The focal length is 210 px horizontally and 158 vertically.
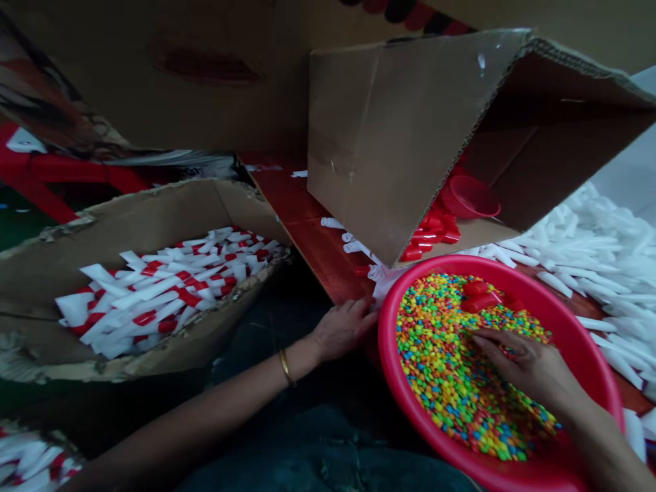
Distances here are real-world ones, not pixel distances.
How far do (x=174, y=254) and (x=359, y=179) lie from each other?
645 mm

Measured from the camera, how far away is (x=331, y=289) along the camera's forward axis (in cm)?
38.0

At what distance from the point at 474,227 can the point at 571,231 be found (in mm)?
424

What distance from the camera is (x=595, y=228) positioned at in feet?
1.749

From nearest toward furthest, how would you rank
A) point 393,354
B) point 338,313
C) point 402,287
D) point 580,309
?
point 393,354
point 402,287
point 338,313
point 580,309

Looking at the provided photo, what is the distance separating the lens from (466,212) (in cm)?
44.7

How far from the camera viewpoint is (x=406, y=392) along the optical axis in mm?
208

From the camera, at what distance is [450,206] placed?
0.442m

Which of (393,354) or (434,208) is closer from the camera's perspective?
(393,354)

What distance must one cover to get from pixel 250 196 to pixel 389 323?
2.084 feet

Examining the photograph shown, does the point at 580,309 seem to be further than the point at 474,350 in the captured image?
Yes

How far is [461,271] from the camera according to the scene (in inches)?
14.48

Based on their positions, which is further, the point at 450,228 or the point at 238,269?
the point at 238,269

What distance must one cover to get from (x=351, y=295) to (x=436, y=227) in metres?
0.217

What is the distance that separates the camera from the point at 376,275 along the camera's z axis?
0.368m

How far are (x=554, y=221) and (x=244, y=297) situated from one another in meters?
0.899

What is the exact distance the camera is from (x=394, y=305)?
0.262m

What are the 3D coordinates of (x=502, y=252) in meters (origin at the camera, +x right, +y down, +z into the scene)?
(0.453, 0.024, 0.503)

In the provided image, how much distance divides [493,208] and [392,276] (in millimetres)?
351

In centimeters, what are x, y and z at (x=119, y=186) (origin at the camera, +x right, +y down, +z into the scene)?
(-72.4, -27.7, 85.1)

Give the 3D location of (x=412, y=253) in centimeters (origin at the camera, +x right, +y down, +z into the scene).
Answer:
(12.4, 1.4, 30.0)

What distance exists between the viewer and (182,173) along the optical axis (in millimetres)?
1253

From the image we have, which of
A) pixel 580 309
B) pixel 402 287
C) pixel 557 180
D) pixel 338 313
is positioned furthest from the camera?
pixel 580 309
